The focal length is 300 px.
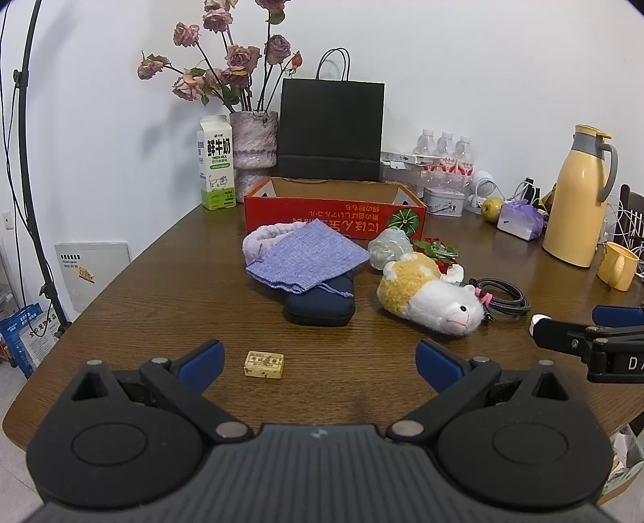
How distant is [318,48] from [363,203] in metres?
0.528

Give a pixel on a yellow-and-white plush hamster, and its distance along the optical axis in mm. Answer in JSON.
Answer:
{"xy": [430, 298], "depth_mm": 283}

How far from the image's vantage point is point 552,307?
34.1cm

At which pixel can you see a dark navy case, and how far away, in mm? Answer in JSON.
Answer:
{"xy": [322, 308], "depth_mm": 296}

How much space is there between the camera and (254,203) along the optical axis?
1.681 ft

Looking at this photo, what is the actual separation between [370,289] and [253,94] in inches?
26.11

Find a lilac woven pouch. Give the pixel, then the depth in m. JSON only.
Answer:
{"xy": [308, 256], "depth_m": 0.372}

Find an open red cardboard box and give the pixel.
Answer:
[334,219]

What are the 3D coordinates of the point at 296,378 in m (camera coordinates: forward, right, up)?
(0.241, -0.021, -0.093)

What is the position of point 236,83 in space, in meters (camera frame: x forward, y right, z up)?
(0.561, -0.189, 0.412)

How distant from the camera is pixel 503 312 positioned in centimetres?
31.9

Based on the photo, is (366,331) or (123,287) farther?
(123,287)

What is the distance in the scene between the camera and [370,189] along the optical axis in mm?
713

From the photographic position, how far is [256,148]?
677 millimetres

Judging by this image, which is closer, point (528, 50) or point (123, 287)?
point (123, 287)

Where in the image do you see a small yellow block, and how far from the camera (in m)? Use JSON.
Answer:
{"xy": [264, 364], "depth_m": 0.236}

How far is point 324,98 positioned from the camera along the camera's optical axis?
643 millimetres

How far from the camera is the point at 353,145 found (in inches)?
27.10

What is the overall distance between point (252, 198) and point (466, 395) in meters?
0.492

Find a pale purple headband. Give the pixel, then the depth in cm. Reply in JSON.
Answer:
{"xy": [261, 241], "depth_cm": 37.8}

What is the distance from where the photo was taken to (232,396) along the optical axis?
218 millimetres

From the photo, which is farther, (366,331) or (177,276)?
(177,276)

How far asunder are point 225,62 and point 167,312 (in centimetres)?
73.9
